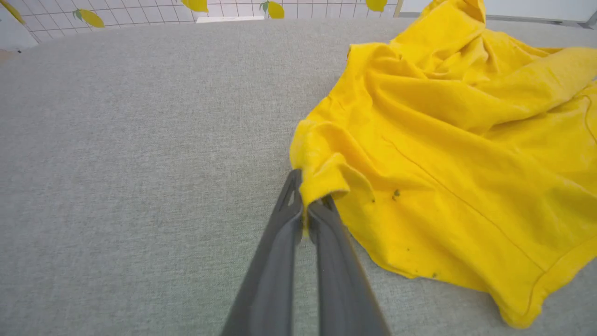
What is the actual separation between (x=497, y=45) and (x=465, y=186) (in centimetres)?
18.2

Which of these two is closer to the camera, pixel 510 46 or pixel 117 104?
pixel 117 104

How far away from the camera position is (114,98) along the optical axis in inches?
8.17

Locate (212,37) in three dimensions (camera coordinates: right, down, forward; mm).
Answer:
(-101, -149, 273)

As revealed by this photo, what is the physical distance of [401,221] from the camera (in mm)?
143

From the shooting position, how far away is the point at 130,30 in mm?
288

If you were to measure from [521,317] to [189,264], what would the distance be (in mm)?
195

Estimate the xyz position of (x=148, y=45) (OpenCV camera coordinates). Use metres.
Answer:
(-0.173, -0.134, 0.260)

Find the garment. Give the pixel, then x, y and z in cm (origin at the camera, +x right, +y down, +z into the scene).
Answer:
(442, 140), at (11.0, -1.5, 17.0)

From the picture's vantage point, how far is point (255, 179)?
16.4 cm

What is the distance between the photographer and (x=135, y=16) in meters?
0.698

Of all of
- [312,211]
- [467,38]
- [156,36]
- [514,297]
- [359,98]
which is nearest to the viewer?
[312,211]

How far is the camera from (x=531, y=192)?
0.146 metres

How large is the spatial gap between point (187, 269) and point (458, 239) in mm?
163

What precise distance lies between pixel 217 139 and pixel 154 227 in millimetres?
76

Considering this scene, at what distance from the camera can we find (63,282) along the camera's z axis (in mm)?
128

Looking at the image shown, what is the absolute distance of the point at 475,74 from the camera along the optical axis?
193 mm

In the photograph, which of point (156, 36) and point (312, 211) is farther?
point (156, 36)
